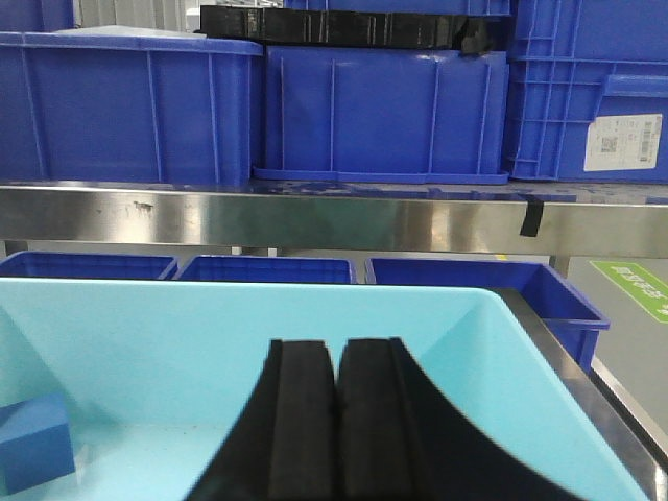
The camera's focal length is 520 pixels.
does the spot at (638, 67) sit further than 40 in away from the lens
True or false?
false
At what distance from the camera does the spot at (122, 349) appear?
12.9 in
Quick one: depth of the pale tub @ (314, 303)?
12.8 in
